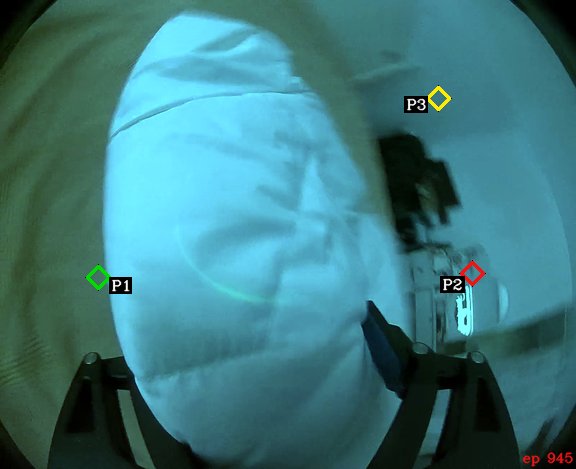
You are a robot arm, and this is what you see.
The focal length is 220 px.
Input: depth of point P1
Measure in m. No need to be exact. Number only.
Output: 0.1
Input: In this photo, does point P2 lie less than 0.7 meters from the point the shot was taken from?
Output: No
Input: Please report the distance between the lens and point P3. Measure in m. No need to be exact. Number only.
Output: 1.2
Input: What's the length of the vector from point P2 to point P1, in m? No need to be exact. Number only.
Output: 2.1
